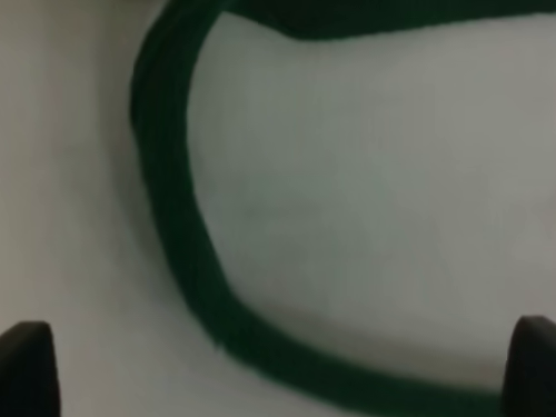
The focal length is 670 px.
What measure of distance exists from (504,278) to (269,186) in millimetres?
83

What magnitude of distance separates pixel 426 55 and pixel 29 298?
13.6 centimetres

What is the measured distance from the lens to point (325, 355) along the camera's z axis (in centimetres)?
21.9

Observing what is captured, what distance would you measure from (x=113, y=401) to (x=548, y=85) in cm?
16.4

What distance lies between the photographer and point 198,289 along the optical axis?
20.6 cm

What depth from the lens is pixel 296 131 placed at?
0.196 metres

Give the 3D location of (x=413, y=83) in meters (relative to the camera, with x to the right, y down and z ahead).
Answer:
(0.039, -0.036, 0.197)

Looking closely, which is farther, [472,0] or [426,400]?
[426,400]

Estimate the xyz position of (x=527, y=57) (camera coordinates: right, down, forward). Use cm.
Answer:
(7.3, -4.4, 19.9)

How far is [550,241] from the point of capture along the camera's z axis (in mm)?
218

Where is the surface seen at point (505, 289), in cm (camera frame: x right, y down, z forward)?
(7.3, 2.6, 22.1)

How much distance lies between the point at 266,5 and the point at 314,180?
0.052m

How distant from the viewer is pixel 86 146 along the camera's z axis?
0.191 metres

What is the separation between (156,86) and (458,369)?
13.4cm

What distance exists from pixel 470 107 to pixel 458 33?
0.072 feet

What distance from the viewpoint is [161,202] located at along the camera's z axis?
0.198m

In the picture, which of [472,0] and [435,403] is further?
[435,403]

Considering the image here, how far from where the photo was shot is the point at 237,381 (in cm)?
21.7

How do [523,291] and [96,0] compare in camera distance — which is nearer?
[96,0]

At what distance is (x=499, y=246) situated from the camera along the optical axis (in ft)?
0.710

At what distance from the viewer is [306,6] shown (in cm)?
18.0
